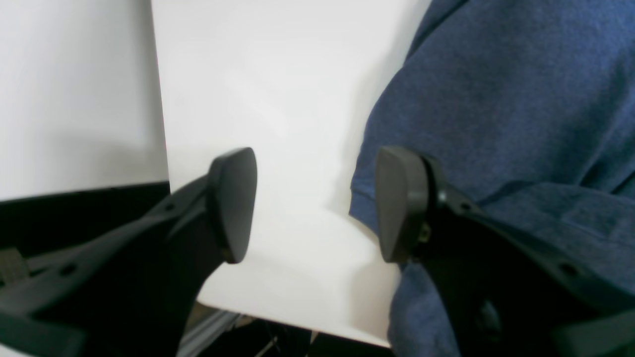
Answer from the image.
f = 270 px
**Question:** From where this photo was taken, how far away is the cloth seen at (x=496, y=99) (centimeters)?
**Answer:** Depth: 18.6 centimeters.

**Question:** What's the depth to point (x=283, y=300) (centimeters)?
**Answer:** Around 28.9 centimeters.

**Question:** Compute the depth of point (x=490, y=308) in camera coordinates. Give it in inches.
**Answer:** Point (x=490, y=308) sits about 2.6 inches away.

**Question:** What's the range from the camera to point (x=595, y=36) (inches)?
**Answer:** I'd say 6.3 inches.

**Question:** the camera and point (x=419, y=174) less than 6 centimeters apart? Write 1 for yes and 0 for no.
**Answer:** 0

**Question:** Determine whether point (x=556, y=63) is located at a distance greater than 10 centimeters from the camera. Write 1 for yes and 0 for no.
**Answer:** 1

